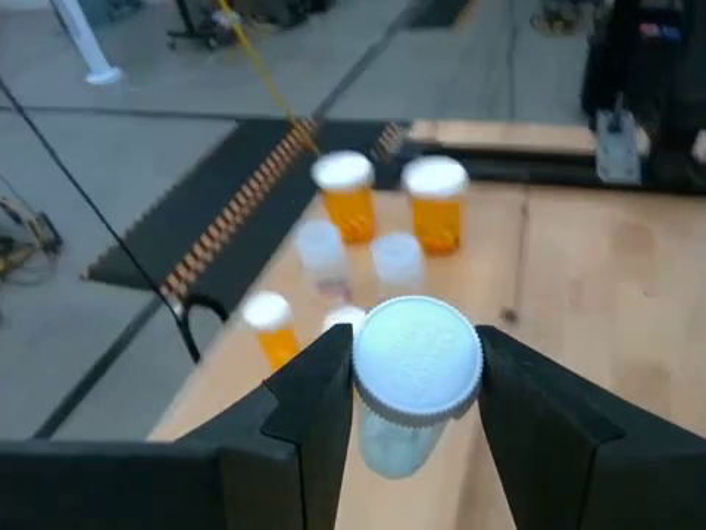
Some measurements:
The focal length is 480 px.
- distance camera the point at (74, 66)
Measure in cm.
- 425.1 cm.
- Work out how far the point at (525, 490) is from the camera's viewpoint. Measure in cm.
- 7.8 cm.
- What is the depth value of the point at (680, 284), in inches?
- 19.9 in.
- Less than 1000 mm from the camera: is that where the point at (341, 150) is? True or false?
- False.
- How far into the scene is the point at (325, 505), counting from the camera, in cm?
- 7.7 cm.
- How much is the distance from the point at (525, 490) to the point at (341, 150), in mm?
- 2478 mm.
